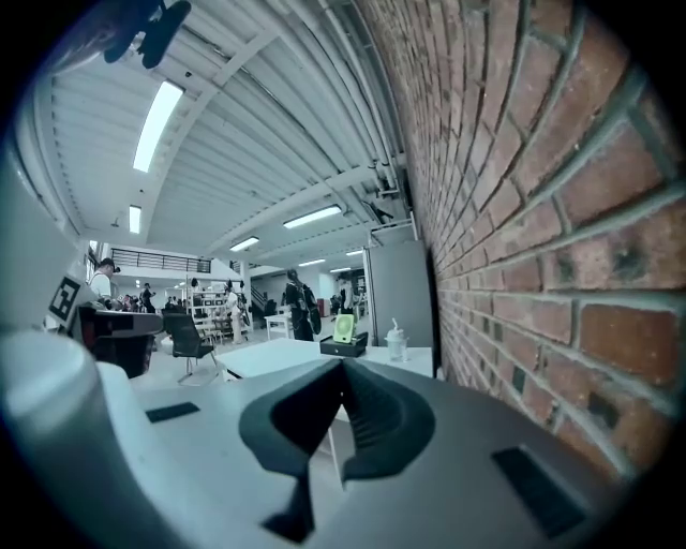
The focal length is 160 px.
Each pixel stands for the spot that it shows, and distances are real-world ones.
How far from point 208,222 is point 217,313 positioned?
8.448 ft

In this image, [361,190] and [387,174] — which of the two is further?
[361,190]

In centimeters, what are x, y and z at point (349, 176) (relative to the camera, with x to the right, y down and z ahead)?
(7.8, -147.4, 214.6)

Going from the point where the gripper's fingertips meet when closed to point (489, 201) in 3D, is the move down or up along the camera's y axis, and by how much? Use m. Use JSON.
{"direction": "up", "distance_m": 0.202}

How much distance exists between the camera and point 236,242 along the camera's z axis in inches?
154.33

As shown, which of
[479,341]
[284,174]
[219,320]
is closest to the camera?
[479,341]

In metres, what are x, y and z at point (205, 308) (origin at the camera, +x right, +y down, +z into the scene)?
(-3.929, 0.868, 3.727)

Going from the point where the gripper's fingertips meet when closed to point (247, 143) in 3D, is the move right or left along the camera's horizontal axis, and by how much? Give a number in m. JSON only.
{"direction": "left", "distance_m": 1.153}

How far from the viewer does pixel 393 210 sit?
9.099 feet

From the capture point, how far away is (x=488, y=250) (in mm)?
290

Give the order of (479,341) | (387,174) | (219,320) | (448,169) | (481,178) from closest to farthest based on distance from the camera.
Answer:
1. (481,178)
2. (479,341)
3. (448,169)
4. (387,174)
5. (219,320)

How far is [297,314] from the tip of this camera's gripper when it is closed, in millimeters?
2586

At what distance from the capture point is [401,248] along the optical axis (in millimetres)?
1373

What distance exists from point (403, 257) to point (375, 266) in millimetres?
259

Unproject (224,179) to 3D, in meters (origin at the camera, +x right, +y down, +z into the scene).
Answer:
(-1.805, -1.474, 1.900)

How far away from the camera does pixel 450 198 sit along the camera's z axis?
0.48 metres

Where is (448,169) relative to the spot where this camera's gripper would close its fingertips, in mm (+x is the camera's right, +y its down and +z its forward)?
(341, -399, 308)

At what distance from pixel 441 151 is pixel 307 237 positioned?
454.1 cm

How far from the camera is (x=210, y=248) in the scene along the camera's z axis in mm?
3960

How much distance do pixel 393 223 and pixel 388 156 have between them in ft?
2.60

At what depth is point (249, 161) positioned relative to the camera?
1716 millimetres

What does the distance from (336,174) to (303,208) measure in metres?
1.10

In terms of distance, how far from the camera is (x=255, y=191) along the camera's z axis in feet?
7.72

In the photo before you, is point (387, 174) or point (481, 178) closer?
point (481, 178)

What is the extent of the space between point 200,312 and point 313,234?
4010 mm

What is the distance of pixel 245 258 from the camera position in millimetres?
4671

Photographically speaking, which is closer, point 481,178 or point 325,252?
point 481,178
